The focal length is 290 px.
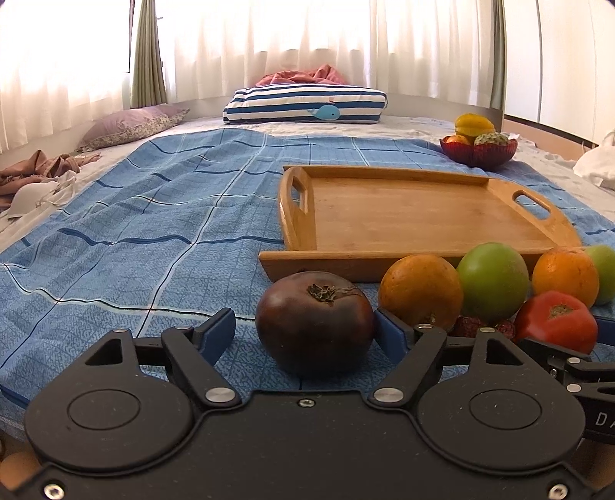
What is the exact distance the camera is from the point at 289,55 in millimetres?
1461

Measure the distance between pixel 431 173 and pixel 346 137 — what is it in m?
0.31

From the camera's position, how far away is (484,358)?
69mm

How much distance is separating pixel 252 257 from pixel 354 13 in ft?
5.79

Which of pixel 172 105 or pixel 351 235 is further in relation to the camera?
pixel 172 105

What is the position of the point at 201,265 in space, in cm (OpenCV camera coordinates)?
(-8.5, 1.9, 22.1)

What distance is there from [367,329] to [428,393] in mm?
78

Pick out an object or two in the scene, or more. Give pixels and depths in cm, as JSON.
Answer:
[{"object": "dark purple tomato", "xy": [314, 322], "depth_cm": 12.9}]

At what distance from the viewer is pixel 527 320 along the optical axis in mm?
134

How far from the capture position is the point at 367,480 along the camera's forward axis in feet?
0.12

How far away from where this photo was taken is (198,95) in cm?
153.4

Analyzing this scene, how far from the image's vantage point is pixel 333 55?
1.46 meters

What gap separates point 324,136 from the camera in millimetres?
687

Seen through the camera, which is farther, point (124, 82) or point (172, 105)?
point (172, 105)

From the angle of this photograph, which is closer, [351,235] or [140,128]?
[351,235]

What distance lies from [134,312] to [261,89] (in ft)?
4.09

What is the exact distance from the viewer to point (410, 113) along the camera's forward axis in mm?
1580

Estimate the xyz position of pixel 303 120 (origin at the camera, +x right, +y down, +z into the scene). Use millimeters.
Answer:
(-14, -513, 1134)
